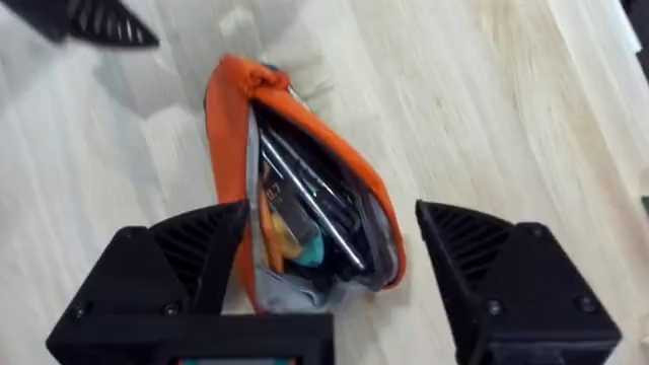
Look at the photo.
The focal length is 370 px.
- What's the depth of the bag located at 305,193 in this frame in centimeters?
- approximately 31.1 centimeters
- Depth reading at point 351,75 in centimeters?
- approximately 37.5 centimeters
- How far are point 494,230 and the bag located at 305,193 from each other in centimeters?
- approximately 18.6 centimeters
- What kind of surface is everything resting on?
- Everything is resting on a pale surface with a wood grain.
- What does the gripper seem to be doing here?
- Reaching for an open pouch
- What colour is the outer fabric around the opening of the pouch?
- The fabric around the pouch's opening is orange.
